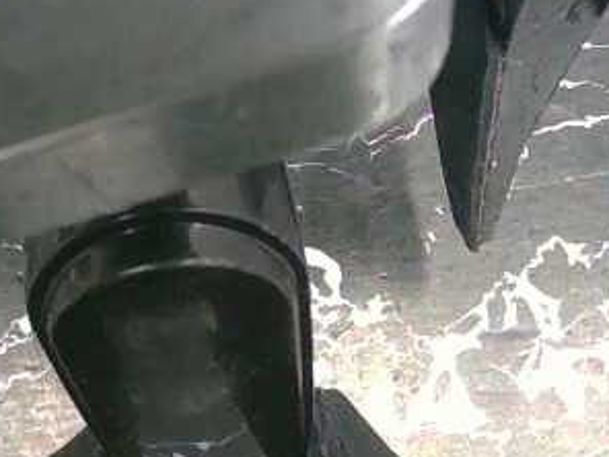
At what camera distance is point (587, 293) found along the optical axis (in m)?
0.234

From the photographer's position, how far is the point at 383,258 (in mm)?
233

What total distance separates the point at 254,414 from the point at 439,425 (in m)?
0.132

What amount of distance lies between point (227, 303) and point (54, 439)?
0.512 feet

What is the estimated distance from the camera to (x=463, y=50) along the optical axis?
5.69 inches

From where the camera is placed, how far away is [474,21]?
0.134 metres

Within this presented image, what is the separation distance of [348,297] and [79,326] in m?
0.155

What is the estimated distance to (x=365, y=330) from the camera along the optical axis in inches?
8.96

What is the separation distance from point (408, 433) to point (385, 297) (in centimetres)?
3.9

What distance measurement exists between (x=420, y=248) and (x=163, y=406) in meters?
0.149

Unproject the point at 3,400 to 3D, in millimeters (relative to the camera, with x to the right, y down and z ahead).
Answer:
(-83, 47, 217)

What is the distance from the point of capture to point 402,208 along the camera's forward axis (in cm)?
23.7

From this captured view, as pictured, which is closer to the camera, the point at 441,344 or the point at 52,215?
the point at 52,215

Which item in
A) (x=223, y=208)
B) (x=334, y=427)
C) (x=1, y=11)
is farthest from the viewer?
(x=334, y=427)

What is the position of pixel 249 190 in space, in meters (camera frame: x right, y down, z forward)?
(-0.005, -0.003, 0.077)

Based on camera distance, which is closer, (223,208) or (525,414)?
(223,208)

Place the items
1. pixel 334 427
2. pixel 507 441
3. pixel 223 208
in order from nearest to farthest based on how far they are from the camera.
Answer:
pixel 223 208 → pixel 334 427 → pixel 507 441

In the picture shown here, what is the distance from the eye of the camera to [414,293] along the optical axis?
231 millimetres

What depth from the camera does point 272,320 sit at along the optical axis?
0.084 m

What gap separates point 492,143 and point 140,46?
127mm

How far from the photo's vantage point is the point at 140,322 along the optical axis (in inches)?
3.16

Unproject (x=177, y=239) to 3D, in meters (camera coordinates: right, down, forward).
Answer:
(-0.012, 0.001, 0.075)
